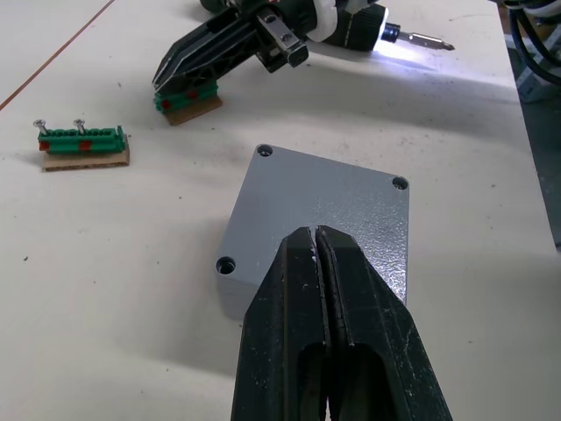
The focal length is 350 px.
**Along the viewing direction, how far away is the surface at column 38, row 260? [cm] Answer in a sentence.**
Seen from the camera, the surface at column 38, row 260 lies at a depth of 17.9 centimetres.

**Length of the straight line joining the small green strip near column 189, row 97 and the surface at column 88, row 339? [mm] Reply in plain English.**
Straight-line distance, the small green strip near column 189, row 97 to the surface at column 88, row 339: 159 millimetres.

